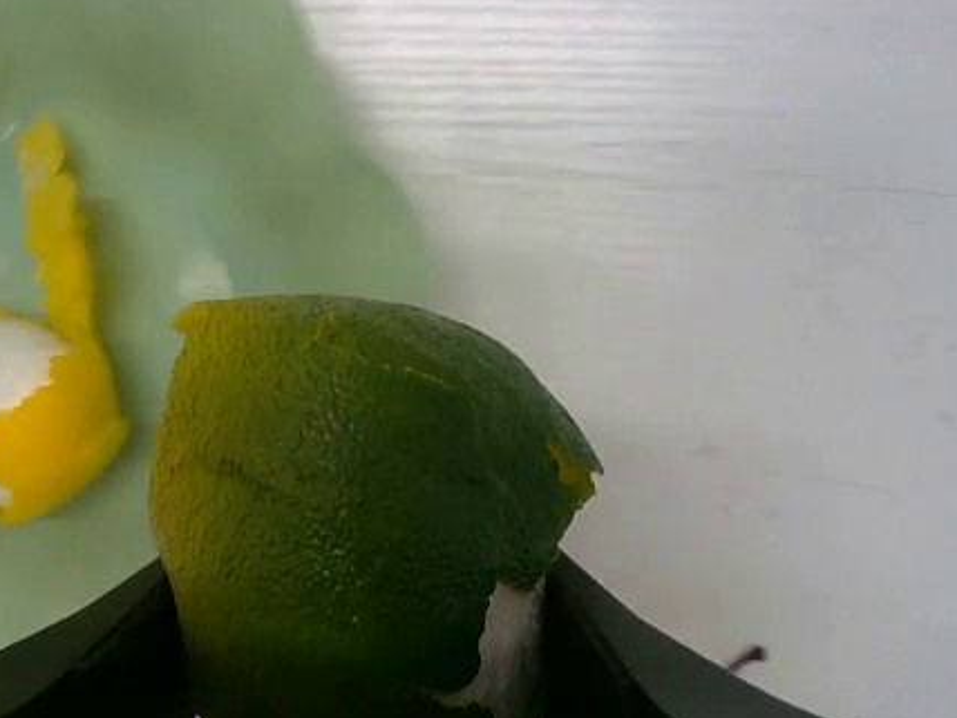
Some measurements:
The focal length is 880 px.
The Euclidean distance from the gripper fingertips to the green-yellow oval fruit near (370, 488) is 5.1 centimetres.
